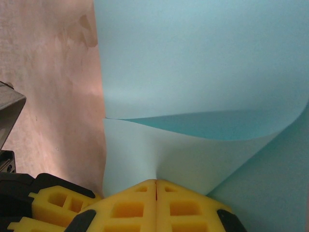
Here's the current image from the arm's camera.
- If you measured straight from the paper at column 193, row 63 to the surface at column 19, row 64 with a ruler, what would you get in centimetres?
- Best guess: 24.3 centimeters.
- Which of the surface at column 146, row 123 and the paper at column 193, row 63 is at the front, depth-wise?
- Should be the paper at column 193, row 63.
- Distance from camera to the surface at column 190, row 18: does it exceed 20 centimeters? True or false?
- false
